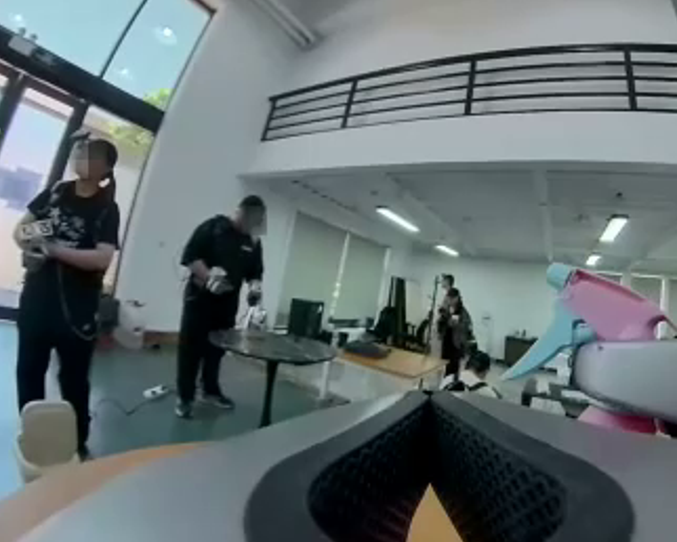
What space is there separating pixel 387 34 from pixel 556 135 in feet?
7.66

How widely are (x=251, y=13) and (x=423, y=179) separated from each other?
3040 millimetres

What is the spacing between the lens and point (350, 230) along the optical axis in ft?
18.14

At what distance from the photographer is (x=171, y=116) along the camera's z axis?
10.155 ft

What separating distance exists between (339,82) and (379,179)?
1.15 meters

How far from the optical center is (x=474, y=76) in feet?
7.27

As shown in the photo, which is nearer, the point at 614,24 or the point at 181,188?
the point at 614,24

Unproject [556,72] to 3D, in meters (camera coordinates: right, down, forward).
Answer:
(1.638, -1.584, 1.802)

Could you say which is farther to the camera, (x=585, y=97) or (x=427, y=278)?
(x=427, y=278)

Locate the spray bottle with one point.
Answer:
[619, 314]

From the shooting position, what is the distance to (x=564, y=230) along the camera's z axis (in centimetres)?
337.3

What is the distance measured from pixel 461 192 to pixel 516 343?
12.025ft

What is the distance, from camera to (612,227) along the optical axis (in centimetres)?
232.3

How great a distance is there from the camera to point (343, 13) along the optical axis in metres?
3.29

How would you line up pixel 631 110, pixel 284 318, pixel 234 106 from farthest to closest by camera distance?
pixel 284 318 > pixel 234 106 > pixel 631 110

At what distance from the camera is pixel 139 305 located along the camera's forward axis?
3050mm

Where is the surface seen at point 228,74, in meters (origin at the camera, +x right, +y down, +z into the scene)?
(-1.393, -2.221, 3.369)

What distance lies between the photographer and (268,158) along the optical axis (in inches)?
138.30
